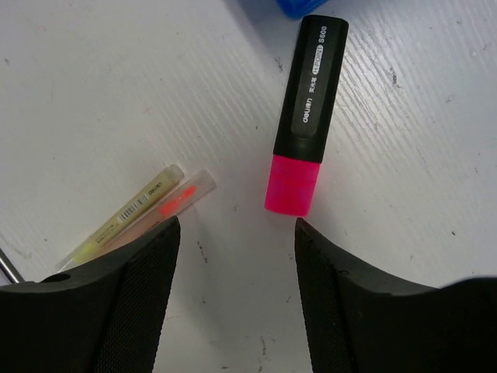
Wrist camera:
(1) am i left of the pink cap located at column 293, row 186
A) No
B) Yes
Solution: B
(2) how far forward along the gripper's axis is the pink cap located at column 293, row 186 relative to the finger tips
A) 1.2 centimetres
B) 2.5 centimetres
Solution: B
